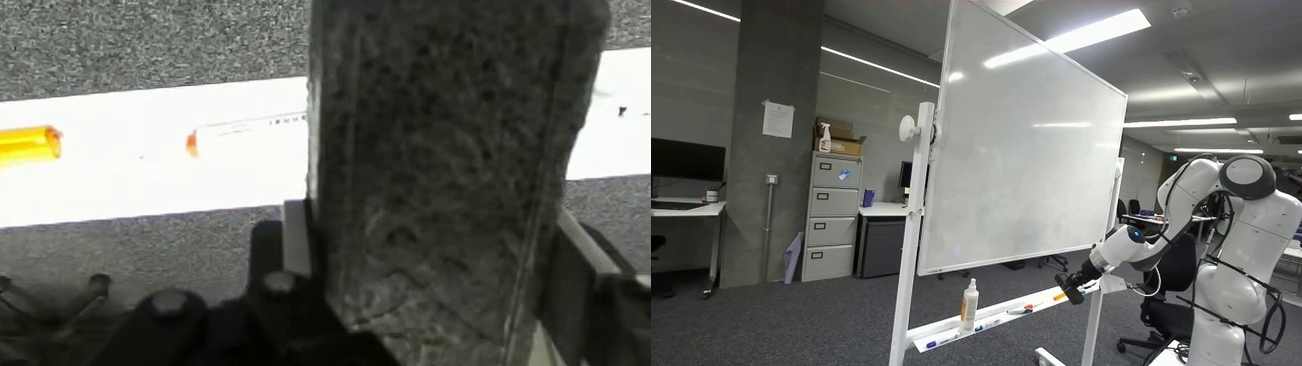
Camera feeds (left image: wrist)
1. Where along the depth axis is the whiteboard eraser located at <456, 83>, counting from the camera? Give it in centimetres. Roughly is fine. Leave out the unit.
13
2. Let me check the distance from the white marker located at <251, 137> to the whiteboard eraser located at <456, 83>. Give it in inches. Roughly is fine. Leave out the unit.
10
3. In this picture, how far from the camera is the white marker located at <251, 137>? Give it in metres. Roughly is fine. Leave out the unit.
0.37
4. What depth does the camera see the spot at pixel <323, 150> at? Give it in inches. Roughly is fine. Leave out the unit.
5
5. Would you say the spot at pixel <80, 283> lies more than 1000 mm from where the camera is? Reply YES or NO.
YES
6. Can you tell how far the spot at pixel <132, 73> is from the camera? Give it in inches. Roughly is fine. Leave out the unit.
59
